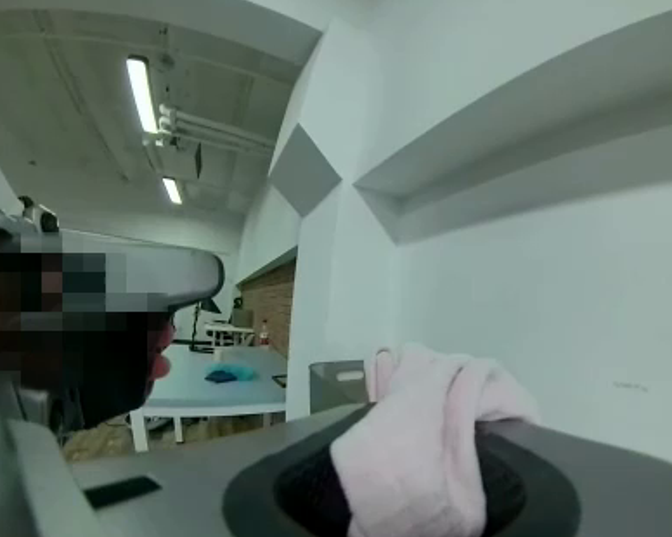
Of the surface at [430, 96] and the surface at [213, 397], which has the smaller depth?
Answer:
surface at [430, 96]
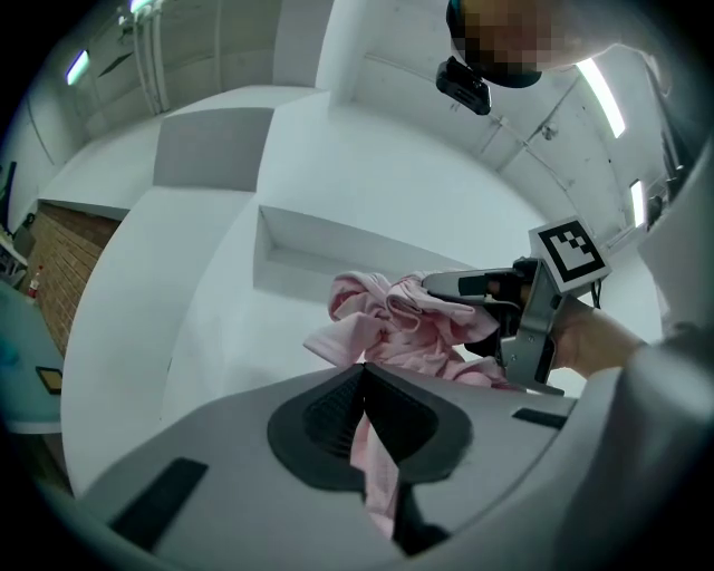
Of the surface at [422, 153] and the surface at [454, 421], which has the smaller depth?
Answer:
surface at [454, 421]
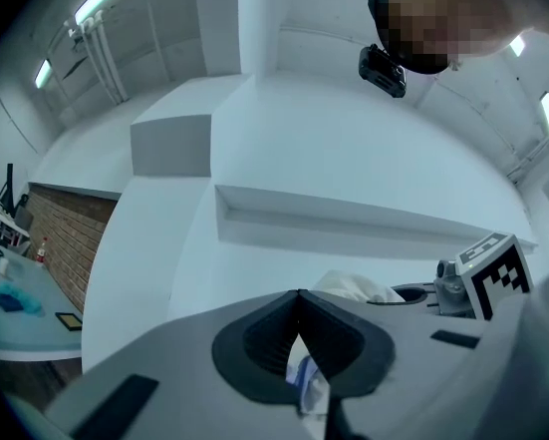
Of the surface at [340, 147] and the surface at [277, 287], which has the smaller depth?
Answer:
surface at [277, 287]
